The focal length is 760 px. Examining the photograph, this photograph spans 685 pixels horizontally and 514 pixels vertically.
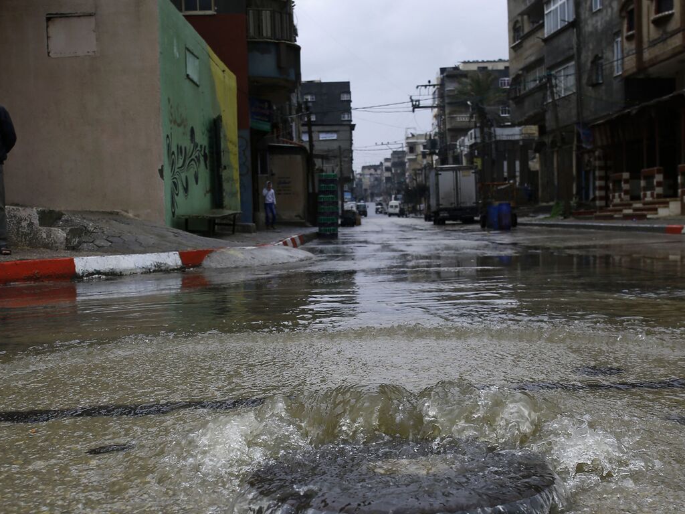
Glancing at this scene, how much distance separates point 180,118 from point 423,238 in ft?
19.7

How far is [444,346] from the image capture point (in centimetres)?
315

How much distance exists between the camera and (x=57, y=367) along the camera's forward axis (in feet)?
9.40

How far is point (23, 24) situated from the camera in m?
12.3

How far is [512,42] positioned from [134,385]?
149 feet

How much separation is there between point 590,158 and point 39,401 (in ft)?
110

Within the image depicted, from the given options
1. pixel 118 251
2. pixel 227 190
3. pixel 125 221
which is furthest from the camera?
pixel 227 190

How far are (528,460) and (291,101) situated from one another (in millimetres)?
45538

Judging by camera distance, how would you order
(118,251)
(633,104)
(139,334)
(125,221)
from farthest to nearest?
(633,104)
(125,221)
(118,251)
(139,334)

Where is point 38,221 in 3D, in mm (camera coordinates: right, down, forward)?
(-3758, -433, 9304)

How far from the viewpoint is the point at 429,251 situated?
37.0ft

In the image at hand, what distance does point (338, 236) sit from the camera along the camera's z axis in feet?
65.9

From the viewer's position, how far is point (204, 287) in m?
6.27

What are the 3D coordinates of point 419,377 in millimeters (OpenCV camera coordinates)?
(259, 407, 2567)

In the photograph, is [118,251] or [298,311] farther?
[118,251]

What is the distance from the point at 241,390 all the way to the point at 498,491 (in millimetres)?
1170

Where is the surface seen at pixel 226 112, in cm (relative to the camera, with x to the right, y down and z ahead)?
(-318, -394, 2072)

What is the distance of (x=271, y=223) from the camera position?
25299 millimetres

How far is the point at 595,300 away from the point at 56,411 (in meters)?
3.42

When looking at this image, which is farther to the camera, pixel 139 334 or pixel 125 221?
pixel 125 221

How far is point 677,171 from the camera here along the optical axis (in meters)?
26.2

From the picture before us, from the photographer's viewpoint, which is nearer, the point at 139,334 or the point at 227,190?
the point at 139,334

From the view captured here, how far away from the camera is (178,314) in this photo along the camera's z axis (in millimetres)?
4414
